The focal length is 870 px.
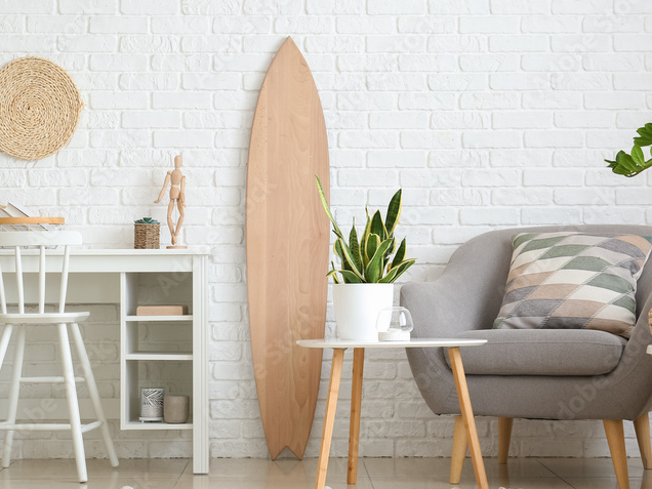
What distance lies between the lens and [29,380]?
280 cm

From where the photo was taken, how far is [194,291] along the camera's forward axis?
109 inches

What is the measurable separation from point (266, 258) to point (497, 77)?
41.5 inches

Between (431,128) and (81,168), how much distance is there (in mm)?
1254

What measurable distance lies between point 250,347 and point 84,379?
0.59m

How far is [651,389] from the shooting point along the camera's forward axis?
2.39 m

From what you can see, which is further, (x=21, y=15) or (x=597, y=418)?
(x=21, y=15)

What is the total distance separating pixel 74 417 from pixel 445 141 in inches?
61.5

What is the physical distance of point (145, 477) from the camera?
8.83 ft

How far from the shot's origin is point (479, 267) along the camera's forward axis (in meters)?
2.91

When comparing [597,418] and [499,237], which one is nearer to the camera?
[597,418]

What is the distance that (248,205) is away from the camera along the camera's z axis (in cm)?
304

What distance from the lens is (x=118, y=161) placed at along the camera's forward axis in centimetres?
308

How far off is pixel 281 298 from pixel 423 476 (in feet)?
2.52

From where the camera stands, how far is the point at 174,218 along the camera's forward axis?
3086 millimetres

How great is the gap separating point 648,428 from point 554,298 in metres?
0.49

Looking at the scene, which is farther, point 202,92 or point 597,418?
point 202,92

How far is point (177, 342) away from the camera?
10.1 feet

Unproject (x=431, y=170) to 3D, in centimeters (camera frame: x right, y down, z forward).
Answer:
(37, -26, 311)

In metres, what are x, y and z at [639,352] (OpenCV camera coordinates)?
(0.85, 0.29, 2.38)

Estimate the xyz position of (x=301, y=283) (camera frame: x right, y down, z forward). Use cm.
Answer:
(-8, 14, 303)
